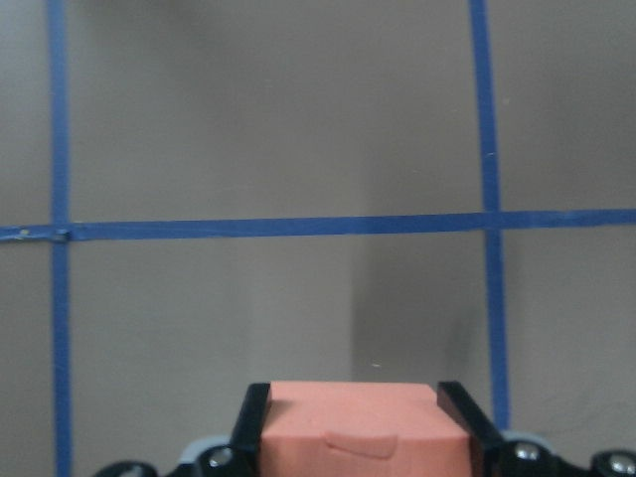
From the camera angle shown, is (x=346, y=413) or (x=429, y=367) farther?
(x=429, y=367)

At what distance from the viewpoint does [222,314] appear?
0.836 ft

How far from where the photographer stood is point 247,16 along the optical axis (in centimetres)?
26.0

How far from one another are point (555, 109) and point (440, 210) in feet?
0.280

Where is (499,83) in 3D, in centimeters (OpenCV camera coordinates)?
(10.1, -8.8, 25.8)

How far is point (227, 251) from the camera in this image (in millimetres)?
256

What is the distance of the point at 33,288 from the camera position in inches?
10.04

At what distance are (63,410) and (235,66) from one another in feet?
0.701

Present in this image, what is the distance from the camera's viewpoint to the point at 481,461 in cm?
11.6

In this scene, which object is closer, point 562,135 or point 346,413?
point 346,413

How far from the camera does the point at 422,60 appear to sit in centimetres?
25.9

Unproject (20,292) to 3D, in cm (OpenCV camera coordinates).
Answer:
(-16.6, 2.9, 25.5)

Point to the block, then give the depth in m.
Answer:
(364, 437), 0.128 m

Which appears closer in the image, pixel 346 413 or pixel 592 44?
pixel 346 413

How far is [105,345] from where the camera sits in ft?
0.834

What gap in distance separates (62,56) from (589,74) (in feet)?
0.974

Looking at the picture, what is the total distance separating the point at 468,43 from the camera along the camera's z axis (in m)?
0.259

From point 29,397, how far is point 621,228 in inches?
13.43
